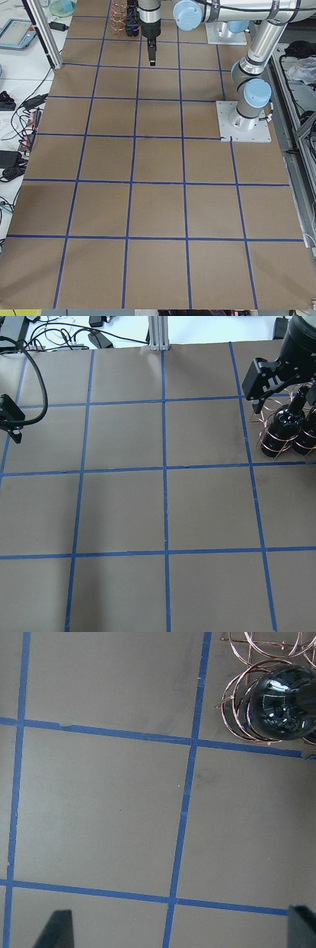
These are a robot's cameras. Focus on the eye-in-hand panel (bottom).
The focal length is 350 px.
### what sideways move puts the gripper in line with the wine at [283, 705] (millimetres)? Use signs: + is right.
106

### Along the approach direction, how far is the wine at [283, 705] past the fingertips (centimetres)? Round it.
17

